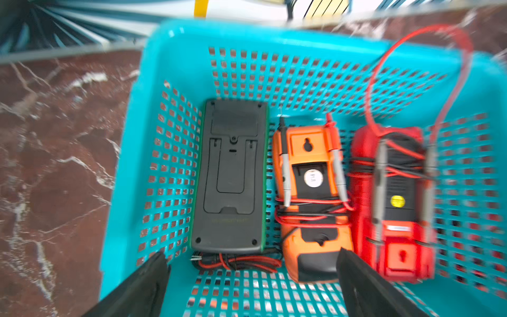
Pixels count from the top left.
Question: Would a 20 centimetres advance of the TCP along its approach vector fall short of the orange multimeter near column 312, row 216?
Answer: No.

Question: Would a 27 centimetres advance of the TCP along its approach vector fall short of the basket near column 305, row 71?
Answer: No.

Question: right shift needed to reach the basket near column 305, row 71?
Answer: Yes.

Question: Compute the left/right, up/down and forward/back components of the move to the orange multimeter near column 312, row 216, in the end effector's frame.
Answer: 6.6 centimetres right, then 5.5 centimetres down, then 8.5 centimetres forward.

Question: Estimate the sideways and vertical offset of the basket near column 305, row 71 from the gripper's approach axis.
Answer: 5.7 centimetres right, then 7.9 centimetres up.

